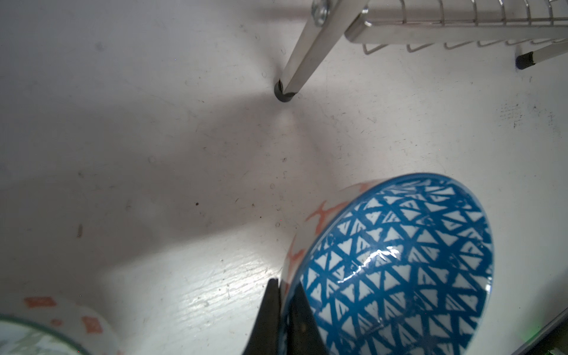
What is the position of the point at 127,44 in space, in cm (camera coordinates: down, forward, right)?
(-7.5, 12.4, -9.7)

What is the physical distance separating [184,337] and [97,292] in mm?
63

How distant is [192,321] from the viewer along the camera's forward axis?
142mm

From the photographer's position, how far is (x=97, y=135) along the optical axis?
0.122m

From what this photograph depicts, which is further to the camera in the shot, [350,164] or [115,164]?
[350,164]

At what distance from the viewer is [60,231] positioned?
0.118 metres

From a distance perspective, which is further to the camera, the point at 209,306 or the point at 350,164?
the point at 350,164

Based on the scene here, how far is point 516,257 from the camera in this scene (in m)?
0.255

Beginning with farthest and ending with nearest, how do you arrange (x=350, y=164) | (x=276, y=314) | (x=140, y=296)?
(x=350, y=164)
(x=140, y=296)
(x=276, y=314)

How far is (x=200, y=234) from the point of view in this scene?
14.2cm

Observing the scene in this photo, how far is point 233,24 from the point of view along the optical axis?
14.2 cm

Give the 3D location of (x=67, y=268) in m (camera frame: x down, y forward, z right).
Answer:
(0.054, 0.120, -0.129)

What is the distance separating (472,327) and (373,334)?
0.052 metres

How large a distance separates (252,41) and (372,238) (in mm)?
152

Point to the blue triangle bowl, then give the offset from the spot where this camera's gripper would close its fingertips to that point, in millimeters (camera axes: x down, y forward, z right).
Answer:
(396,261), offset (1, 31, 72)

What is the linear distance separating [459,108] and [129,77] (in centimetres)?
30.2

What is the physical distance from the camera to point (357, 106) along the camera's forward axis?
0.177m

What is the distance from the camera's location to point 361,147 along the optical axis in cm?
17.9
